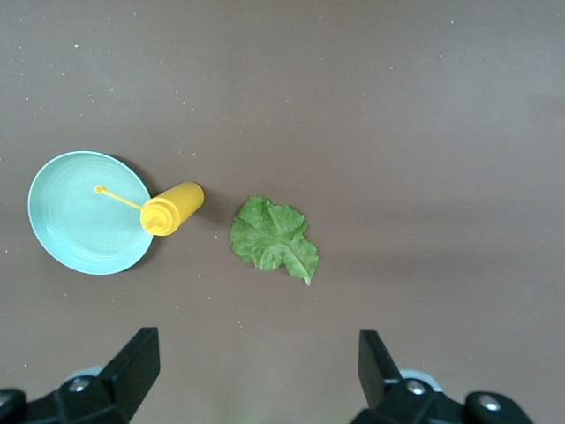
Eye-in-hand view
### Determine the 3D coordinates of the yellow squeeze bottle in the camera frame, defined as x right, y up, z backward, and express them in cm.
(-14.1, -0.1, -39.7)

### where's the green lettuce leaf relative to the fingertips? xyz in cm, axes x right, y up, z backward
(-1.6, 1.9, -38.7)

